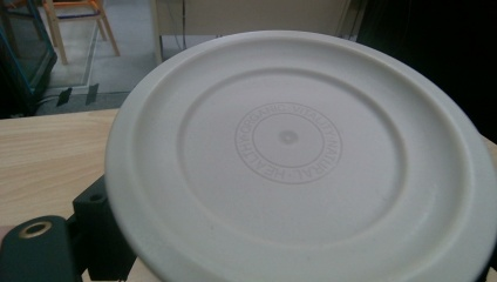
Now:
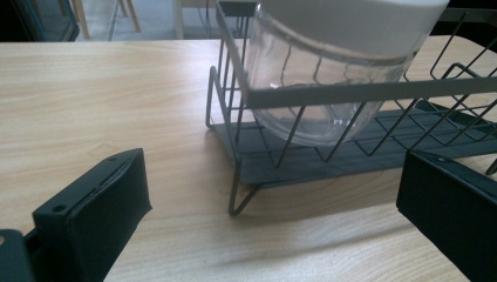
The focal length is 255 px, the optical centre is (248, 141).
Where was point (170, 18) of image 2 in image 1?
[150, 41]
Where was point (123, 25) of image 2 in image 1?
[103, 49]
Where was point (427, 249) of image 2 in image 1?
out of view
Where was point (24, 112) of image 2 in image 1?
out of view
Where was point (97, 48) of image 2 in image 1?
[63, 122]
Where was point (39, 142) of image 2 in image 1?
out of view
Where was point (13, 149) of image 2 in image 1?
out of view
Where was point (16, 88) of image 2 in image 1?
out of view
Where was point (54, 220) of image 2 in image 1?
on the gripper
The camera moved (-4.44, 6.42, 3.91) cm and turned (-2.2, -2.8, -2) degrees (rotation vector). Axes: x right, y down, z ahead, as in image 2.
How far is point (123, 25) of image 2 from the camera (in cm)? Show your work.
In image 1: (103, 49)
Lens distortion: small
Corrected for the turn = (103, 49) rotated by (2.2, 2.8, 2) degrees = (120, 36)
Parallax in y = 36 − 25 = 11 px
Pixels from centre = 36 − 141 = -105 px
Depth = (focal length × move down − pixels from centre × move ahead) ÷ parallax = (255 × 6.42 − (-105) × 3.91) ÷ 11 = (1637.1 − (-410.55)) ÷ 11 = 2047.65 ÷ 11 = 186.2 cm
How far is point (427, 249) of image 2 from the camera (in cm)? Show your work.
In image 1: out of view, so can't triangulate
Depth ≈ 16.3 cm
